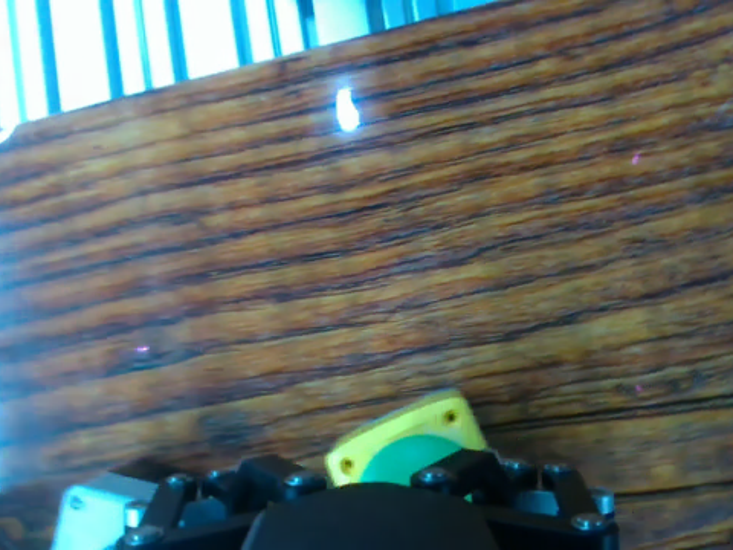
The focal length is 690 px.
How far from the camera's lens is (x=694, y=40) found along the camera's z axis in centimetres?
38.0

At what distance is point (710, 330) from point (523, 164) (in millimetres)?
135

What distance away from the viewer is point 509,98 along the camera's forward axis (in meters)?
0.390

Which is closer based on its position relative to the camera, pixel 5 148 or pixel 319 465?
pixel 319 465

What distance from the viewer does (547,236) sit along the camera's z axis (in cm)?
38.1

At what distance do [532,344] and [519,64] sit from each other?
0.519ft

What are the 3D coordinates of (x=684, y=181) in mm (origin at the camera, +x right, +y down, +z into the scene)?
(174, -51, 375)

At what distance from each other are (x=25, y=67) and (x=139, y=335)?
179 mm

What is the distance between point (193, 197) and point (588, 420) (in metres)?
0.256

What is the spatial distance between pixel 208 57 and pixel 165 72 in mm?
27

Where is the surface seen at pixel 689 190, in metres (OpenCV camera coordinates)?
(0.176, -0.046, 0.374)

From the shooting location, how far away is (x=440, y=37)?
1.301 feet

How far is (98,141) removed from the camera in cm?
41.5

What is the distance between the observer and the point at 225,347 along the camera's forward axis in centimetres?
39.7

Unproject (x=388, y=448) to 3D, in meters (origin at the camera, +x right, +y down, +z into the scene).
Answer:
(0.010, 0.075, 0.300)

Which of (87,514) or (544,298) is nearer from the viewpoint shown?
(87,514)

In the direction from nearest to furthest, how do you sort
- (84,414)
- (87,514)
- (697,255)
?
(87,514) < (697,255) < (84,414)

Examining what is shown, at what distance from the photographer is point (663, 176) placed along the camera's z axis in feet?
1.235

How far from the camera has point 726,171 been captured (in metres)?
0.373

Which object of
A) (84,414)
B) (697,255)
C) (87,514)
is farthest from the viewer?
(84,414)

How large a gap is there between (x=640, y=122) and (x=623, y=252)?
7.3 cm

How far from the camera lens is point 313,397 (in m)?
0.389

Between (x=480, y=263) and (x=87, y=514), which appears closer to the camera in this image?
(x=87, y=514)
